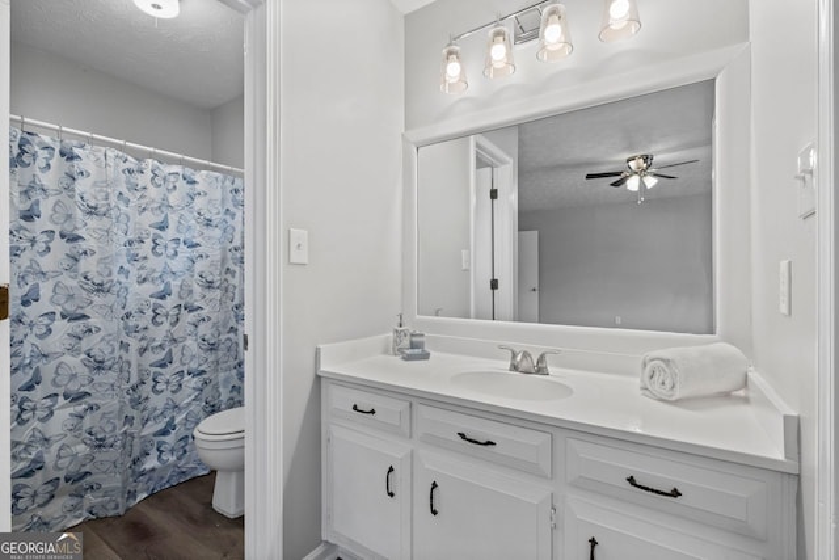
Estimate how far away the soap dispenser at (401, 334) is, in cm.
185.7
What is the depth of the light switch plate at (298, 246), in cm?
150.7
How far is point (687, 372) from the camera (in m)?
1.154
